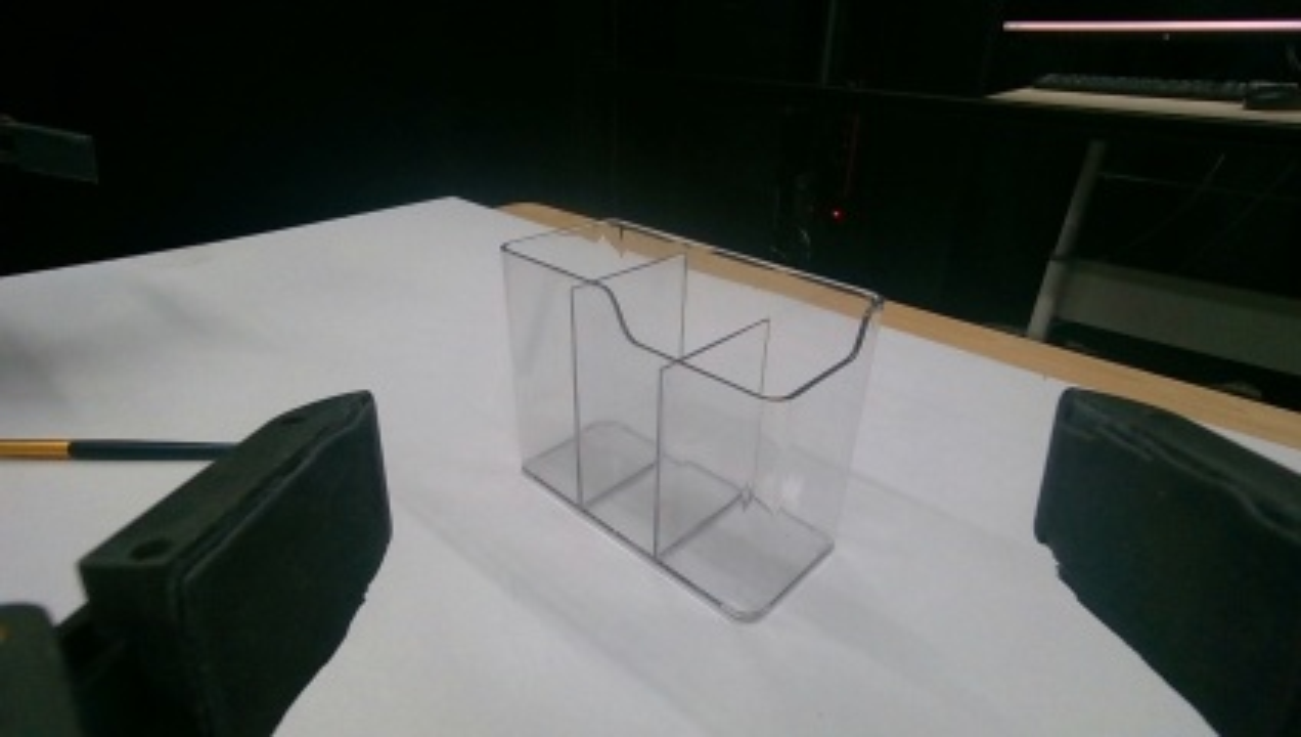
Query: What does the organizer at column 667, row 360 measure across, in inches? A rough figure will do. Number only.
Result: 5
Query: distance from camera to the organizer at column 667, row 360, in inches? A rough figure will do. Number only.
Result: 8
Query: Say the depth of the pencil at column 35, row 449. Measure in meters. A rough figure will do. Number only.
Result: 0.29
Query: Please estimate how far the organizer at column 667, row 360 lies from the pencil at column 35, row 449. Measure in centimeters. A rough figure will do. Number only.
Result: 29
